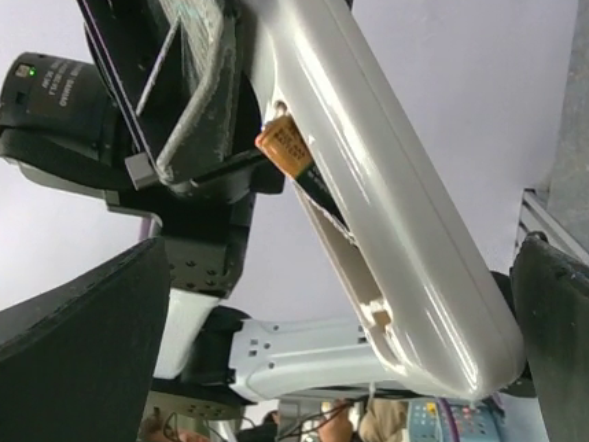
Question: Figure out whether the spot at pixel (330, 151) or the spot at pixel (169, 341) is nearer the camera.
Answer: The spot at pixel (330, 151).

Question: What's the camera's distance to the spot at pixel (398, 202) in centimeters? A rough figure will do.
Answer: 12 cm.

Question: whats closer to the camera the spot at pixel (146, 54) or the spot at pixel (401, 239)
Answer: The spot at pixel (401, 239).

Question: Quick one: depth of the spot at pixel (92, 277) in centimeters? A rough figure will do.
Answer: 12 cm.

Question: So how far away from us is the spot at pixel (17, 10) in this picture in centimeters? A rough figure will do.
Answer: 73 cm.

Question: Measure the straight-line distance from the spot at pixel (330, 151) to the spot at pixel (146, 54). Give it in centimeters. A rough figure will do.
Answer: 10 cm.

